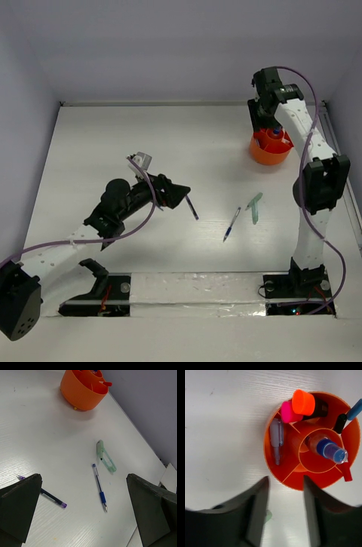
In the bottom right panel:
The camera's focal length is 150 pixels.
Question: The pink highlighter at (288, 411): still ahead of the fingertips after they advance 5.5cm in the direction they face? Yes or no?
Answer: Yes.

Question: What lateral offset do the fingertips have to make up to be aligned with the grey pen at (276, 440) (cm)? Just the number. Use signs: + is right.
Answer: -1.9

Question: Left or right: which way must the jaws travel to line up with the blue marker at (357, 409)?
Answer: right

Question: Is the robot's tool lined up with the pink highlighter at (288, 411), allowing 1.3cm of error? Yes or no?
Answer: No.

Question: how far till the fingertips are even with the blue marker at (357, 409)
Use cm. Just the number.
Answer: 9.6

